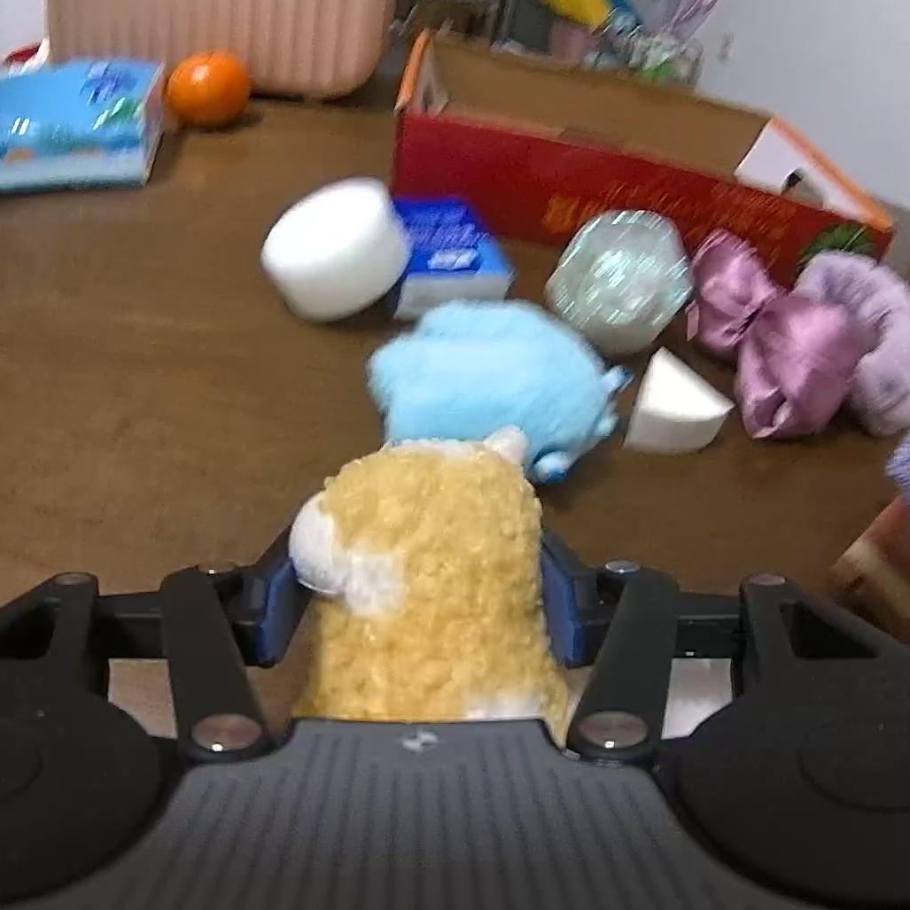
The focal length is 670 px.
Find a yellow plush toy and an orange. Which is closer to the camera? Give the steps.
Yellow plush toy: at (418, 545), depth ≈ 12.0 cm
Orange: at (206, 89), depth ≈ 43.1 cm
Depths: 12.0 < 43.1
Closer: yellow plush toy
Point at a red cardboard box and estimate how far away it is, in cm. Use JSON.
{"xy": [547, 145], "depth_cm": 33.4}
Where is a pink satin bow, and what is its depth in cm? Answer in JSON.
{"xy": [797, 349], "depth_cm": 26.3}
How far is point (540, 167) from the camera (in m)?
0.343
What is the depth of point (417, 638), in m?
0.109
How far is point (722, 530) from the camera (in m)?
0.232
